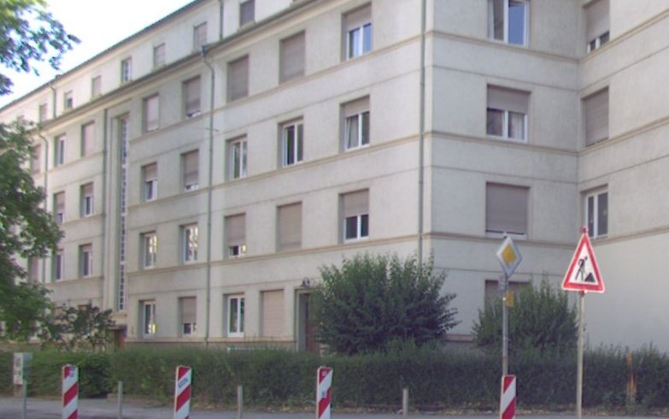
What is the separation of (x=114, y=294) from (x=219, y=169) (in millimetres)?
11110

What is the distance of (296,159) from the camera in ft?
106

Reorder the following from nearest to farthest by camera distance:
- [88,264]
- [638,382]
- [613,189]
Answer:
[638,382] → [613,189] → [88,264]

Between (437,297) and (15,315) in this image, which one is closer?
(437,297)

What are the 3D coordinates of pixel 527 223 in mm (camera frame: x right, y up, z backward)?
(6154, -379, -26809)

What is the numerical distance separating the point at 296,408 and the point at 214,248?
1642cm

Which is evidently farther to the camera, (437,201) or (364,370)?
(437,201)

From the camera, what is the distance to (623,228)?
24.7m

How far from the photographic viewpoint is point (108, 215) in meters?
44.4

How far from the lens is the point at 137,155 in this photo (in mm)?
42015

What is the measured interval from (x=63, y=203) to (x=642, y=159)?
33431mm

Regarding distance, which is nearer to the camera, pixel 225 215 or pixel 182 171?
pixel 225 215

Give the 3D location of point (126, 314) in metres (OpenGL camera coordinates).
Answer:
(-9.40, -4.81, -41.52)

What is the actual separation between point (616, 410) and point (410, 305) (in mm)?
5983

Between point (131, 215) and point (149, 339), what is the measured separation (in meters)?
5.74

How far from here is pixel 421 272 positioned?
22.0m

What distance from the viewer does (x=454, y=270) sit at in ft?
84.2

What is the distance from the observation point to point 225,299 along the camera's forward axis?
34932mm

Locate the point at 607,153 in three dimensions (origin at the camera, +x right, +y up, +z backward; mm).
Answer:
(8474, 1765, -25906)

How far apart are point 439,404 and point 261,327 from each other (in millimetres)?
14949

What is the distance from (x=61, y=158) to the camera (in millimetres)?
50549

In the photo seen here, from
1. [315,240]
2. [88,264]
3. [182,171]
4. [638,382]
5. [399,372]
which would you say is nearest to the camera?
[638,382]

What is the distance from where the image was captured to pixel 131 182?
4229 centimetres
